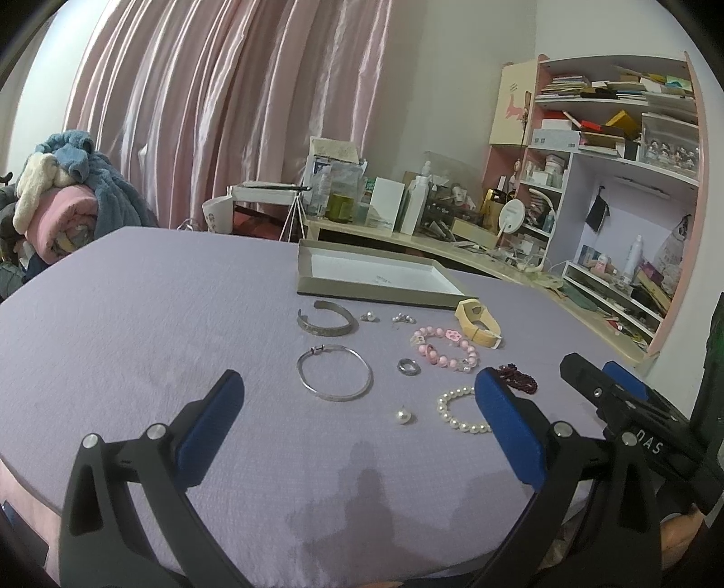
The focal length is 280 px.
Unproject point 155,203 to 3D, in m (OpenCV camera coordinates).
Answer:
(-0.919, -0.413, 0.945)

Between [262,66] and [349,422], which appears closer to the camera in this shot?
[349,422]

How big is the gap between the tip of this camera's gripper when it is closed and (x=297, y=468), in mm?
89

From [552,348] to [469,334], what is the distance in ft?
0.60

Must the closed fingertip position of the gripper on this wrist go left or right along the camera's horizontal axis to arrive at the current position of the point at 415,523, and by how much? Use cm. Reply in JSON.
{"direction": "right", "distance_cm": 3.4}

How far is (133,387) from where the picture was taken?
0.16 m

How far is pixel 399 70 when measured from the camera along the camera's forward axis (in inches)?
38.98

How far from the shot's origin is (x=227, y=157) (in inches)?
38.34

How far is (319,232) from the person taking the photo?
0.86 m

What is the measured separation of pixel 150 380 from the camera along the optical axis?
172mm

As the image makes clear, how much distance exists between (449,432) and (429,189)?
114.7cm

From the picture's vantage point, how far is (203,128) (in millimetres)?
842

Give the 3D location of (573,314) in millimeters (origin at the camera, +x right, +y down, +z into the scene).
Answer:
(619, 55, 637)

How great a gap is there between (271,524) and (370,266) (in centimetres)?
47.3

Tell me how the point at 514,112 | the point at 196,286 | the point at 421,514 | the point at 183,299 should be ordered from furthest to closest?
the point at 514,112, the point at 196,286, the point at 183,299, the point at 421,514

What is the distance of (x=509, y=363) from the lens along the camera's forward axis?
0.31m

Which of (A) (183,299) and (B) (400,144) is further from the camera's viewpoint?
(B) (400,144)

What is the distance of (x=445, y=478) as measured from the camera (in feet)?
0.53

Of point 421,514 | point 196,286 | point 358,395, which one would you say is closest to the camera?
point 421,514

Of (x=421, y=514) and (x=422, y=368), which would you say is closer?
(x=421, y=514)

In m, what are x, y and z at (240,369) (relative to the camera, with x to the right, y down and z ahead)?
(-0.104, 0.064, 0.219)

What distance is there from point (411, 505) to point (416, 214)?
990mm

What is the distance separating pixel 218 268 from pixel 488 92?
159.1 centimetres

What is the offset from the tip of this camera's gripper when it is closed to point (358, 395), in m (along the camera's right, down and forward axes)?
(-0.002, 0.049, 0.094)

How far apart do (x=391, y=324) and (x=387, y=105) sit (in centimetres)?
116.6

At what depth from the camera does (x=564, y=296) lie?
2.585ft

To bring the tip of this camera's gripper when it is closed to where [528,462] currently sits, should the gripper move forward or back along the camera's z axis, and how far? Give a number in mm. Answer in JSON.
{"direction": "back", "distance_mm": 71}
